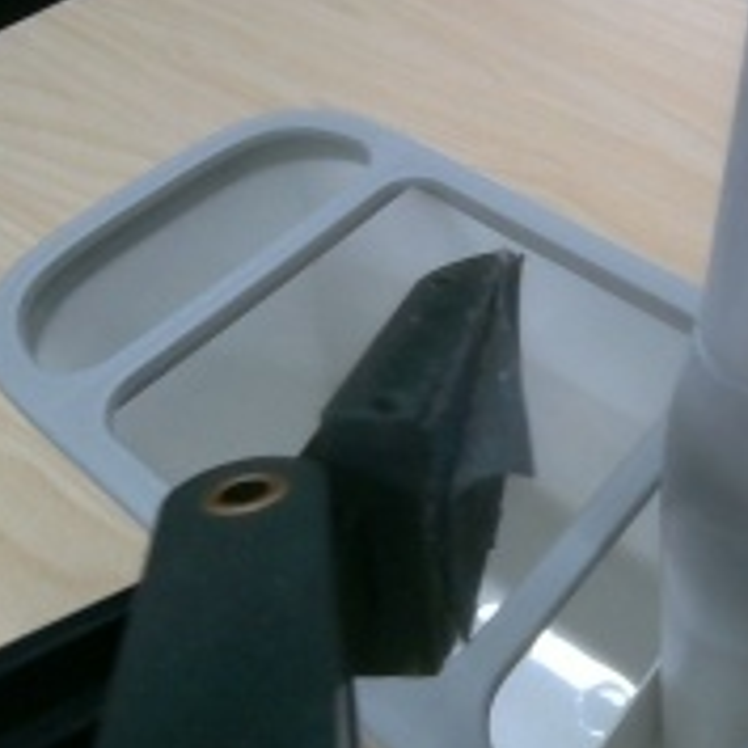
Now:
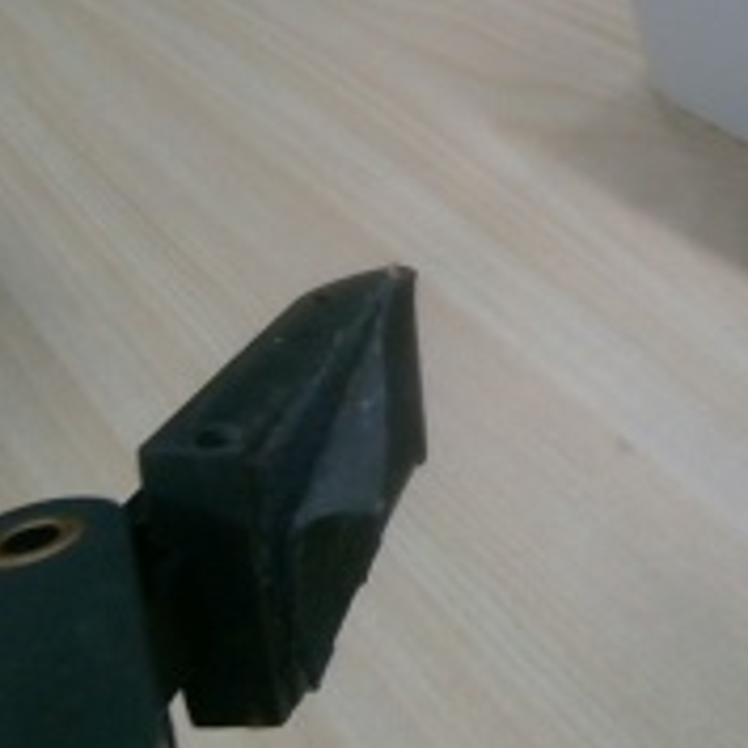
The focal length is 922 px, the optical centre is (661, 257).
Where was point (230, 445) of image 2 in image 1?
on the gripper
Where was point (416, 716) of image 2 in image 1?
out of view
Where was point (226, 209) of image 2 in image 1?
out of view
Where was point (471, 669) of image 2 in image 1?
out of view
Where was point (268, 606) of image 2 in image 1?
on the gripper
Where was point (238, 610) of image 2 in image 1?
on the gripper
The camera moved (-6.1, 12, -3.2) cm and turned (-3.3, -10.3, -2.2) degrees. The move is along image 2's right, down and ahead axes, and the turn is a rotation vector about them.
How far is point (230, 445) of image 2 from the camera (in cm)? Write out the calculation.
In image 1: it moves with the camera, so can't triangulate
Depth by eye ≈ 6.5 cm
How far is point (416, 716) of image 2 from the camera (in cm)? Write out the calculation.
In image 1: out of view, so can't triangulate
Depth by eye ≈ 17.5 cm
